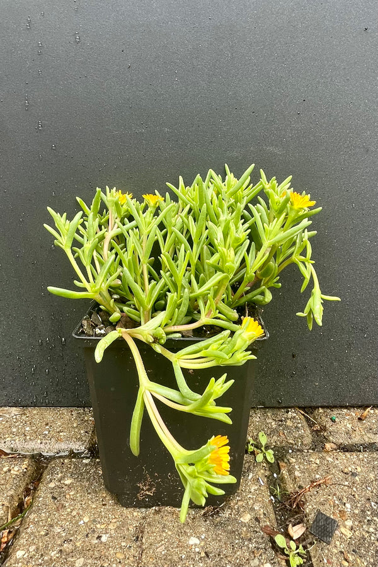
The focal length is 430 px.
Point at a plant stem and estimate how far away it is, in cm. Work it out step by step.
Pixel: (151, 403)
Edges: (125, 332), (174, 457)
Size in the image = √((174 - 125)² + (457 - 332)²) = 134 px
True size ≈ 5.1 cm
Depth = focal length · true size / size in the image = 430 · 5.1 / 134 = 16.4 cm
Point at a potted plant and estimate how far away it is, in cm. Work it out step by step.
Pixel: (181, 321)
Edges: (145, 505), (211, 170)
Size in the image = √((211 - 145)² + (505 - 170)²) = 341 px
True size ≈ 15.2 cm
Depth = focal length · true size / size in the image = 430 · 15.2 / 341 = 19.2 cm
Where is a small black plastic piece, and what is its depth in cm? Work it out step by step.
Pixel: (324, 527)
Edges: (319, 511), (328, 543)
Size in the image = √((328 - 319)² + (543 - 511)²) = 33 px
True size ≈ 1.6 cm
Depth = focal length · true size / size in the image = 430 · 1.6 / 33 = 20.8 cm
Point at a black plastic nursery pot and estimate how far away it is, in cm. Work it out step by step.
Pixel: (184, 427)
Edges: (73, 334), (241, 469)
Size in the image = √((241 - 73)² + (469 - 334)²) = 216 px
True size ≈ 9.8 cm
Depth = focal length · true size / size in the image = 430 · 9.8 / 216 = 19.5 cm
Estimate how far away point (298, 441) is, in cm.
25.4
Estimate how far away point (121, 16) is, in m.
0.243
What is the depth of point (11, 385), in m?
0.283
